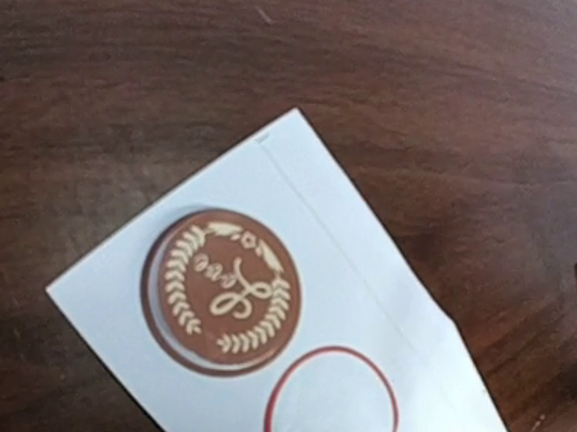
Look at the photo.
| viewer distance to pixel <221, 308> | 3.9 inches |
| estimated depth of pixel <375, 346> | 4.5 inches |
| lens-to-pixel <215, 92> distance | 4.3 inches |
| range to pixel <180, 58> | 4.2 inches |
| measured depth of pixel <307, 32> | 4.9 inches |
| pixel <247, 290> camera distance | 4.0 inches |
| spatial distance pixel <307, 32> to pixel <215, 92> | 1.3 inches |
